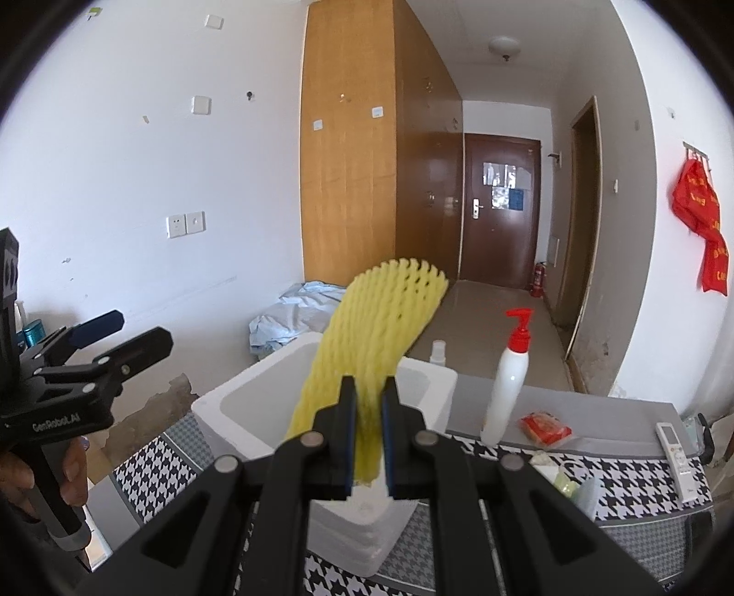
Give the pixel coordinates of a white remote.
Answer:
[677, 451]

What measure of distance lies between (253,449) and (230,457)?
0.380ft

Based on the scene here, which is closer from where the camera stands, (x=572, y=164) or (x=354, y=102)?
(x=354, y=102)

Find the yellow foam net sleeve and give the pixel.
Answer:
(376, 339)

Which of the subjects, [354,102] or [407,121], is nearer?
[354,102]

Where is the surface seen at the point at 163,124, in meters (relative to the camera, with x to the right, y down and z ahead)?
(-0.782, -0.721, 0.675)

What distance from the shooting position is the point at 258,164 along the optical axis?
1.181 metres

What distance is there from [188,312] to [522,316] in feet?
3.898

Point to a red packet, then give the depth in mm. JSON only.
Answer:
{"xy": [543, 426], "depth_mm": 336}

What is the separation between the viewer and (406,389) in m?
0.268

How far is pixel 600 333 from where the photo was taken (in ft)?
4.117

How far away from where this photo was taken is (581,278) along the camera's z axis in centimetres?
206.4

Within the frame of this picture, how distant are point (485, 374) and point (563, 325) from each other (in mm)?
1303

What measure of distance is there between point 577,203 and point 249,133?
2596 millimetres

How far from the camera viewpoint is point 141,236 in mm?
758

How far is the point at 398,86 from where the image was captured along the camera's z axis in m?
1.092

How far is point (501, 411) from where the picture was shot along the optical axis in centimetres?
31.9

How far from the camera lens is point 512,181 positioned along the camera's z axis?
2974 millimetres

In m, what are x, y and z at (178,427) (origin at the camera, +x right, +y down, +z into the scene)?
(-0.312, 0.191, 0.359)

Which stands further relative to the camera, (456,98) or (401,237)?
(456,98)
